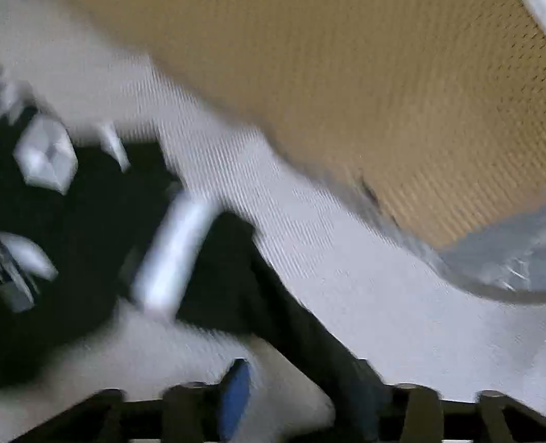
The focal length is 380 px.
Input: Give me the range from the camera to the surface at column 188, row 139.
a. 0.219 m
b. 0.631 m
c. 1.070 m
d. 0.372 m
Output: d
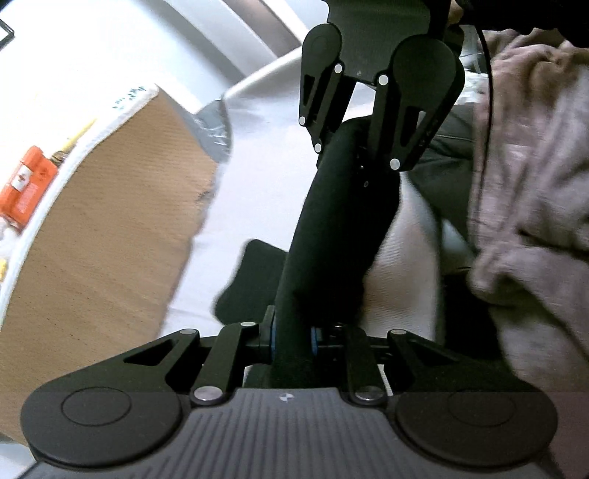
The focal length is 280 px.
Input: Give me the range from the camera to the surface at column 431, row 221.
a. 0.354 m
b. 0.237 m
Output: a
